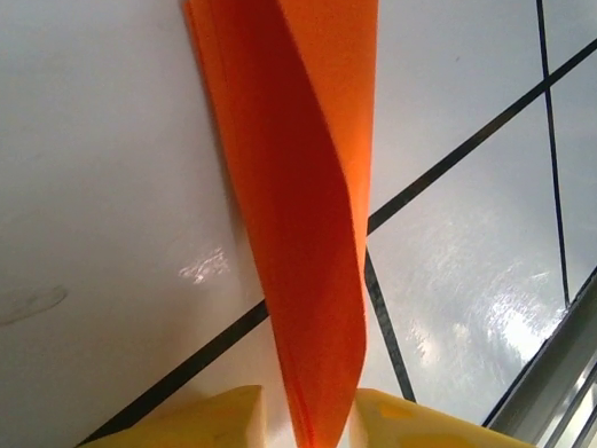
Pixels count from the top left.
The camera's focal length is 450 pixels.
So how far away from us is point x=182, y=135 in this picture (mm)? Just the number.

78

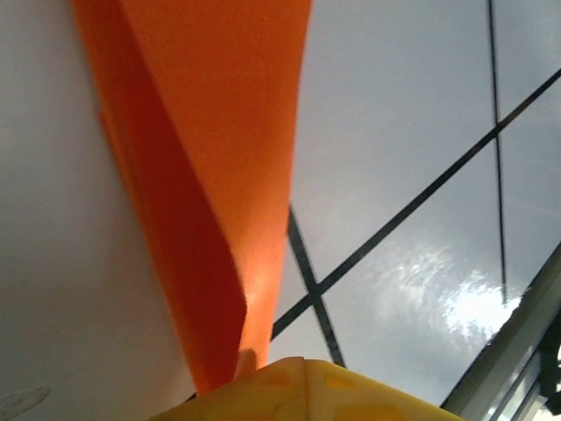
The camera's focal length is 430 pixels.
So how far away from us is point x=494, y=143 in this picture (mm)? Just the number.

161

